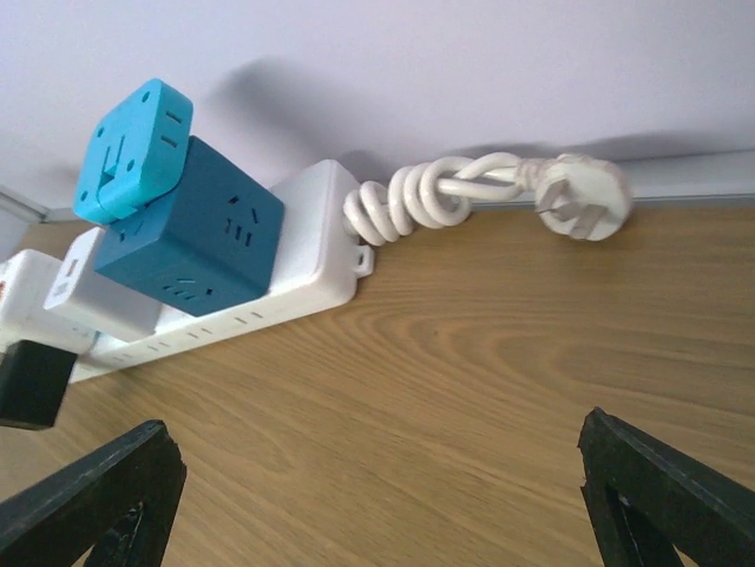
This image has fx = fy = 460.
The range from the camera to the blue cube at [197, 251] is 19.5cm.
The real-world width of the small white plug at [583, 197] is close to 3.3cm.
From the viewpoint of this photo, the small white plug at [583, 197] is 16.4cm away.
To fit around the blue cube at [197, 251], the fingers should spread 6.4cm.
Seen from the camera, the small white charger at [83, 295] lies at a depth of 24.3cm.
